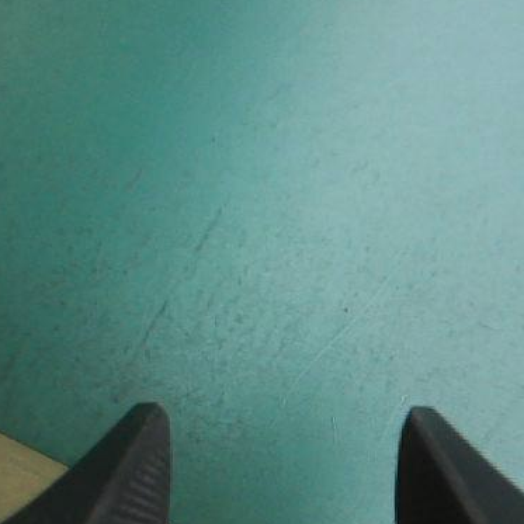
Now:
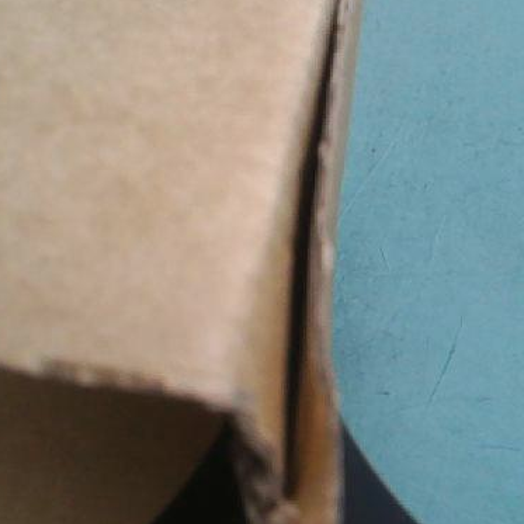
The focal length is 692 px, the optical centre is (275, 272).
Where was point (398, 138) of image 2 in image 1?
[372, 301]
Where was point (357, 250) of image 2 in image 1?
[306, 415]
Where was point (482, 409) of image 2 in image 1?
out of view
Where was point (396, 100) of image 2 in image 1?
[378, 259]
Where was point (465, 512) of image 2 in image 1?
out of view
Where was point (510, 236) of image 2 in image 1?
[467, 429]
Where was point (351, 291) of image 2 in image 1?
[292, 458]
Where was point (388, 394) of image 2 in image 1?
out of view
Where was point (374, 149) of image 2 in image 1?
[345, 309]
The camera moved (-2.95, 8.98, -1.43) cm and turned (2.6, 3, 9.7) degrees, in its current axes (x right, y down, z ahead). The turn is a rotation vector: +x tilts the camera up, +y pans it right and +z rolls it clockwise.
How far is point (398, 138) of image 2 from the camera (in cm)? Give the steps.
Match in image 1: (372, 301)
Lens distortion: small
Without the rotation = (372, 301) rotated by (-2.6, -3, -9.7) degrees = (342, 318)
Parallax in y = 318 − 138 = 180 px
Pixels from centre = 318 − 272 = 46 px
Depth = (focal length × move down − pixels from centre × move ahead) / parallax = (692 × 8.98 − 46 × (-1.43)) / 180 = (6214.16 − (-65.78)) / 180 = 6279.94 / 180 = 34.9 cm
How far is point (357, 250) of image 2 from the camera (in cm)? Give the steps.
Match in image 1: (306, 415)
Lens distortion: small
Without the rotation = (306, 415) rotated by (-2.6, -3, -9.7) degrees = (297, 443)
Parallax in y = 443 − 250 = 193 px
Pixels from centre = 443 − 272 = 171 px
Depth = (focal length × move down − pixels from centre × move ahead) / parallax = (692 × 8.98 − 171 × (-1.43)) / 193 = (6214.16 − (-244.53)) / 193 = 6458.69 / 193 = 33.5 cm
